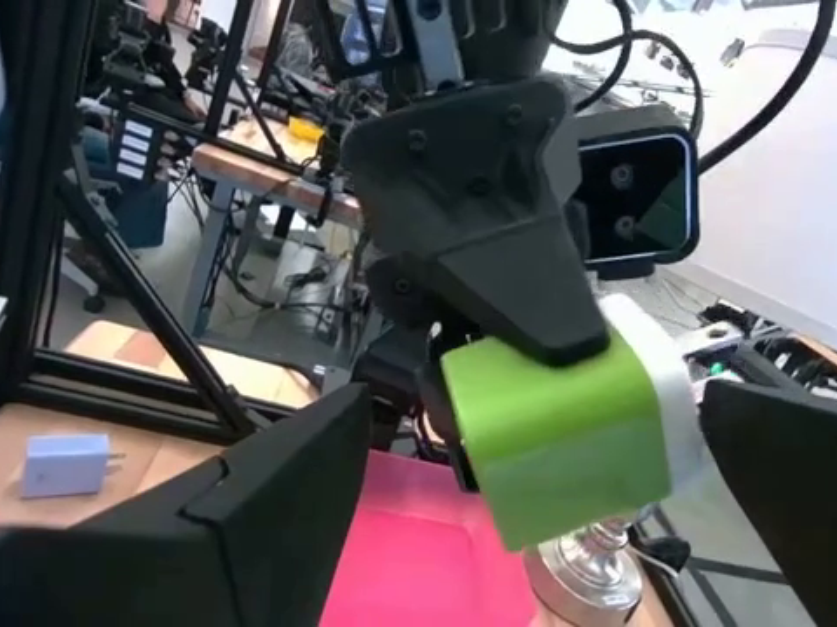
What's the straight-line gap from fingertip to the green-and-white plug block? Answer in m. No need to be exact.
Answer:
0.02 meters.
